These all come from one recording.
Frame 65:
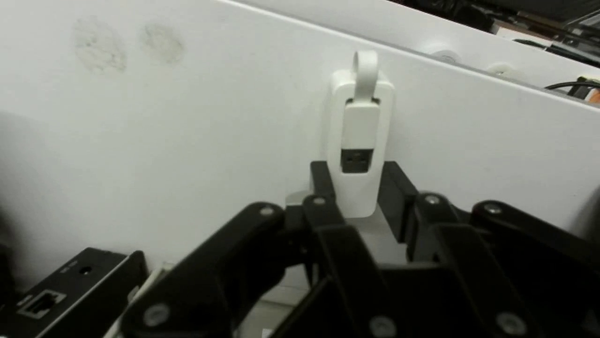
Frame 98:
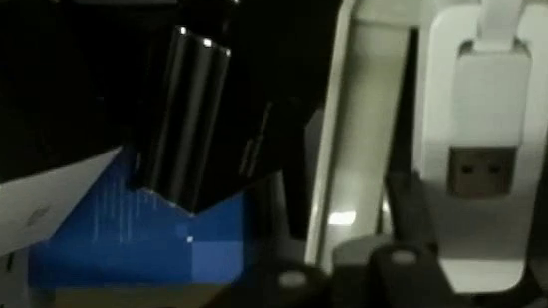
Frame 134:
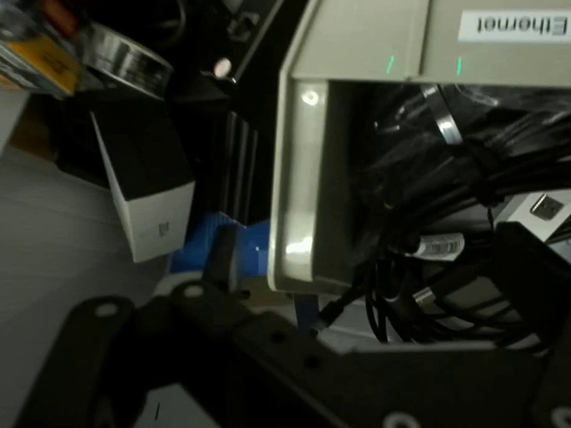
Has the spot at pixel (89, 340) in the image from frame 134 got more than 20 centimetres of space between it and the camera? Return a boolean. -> false
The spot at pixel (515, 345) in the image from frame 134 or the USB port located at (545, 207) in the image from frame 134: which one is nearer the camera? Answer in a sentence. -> The USB port located at (545, 207) in the image from frame 134 is nearer the lens.
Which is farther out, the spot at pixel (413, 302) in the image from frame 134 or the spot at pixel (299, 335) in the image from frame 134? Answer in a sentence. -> The spot at pixel (413, 302) in the image from frame 134 is farther.
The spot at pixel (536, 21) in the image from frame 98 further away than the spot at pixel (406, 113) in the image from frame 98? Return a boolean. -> false
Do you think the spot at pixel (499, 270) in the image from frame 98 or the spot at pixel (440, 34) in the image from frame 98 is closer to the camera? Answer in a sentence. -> The nearer one is the spot at pixel (440, 34) in the image from frame 98.
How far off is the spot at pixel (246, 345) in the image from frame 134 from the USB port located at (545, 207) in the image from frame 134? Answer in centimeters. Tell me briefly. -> Looks like 25.3 centimetres.
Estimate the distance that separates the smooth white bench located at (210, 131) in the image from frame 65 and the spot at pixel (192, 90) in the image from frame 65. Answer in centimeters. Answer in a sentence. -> They're about 2.2 centimetres apart.
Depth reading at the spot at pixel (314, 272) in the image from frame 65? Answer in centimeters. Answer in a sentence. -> I'd say 10.7 centimetres.
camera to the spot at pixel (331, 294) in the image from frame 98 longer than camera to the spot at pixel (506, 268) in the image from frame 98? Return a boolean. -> false
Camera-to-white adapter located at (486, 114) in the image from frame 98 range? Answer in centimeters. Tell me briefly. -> 14.7 centimetres or so.
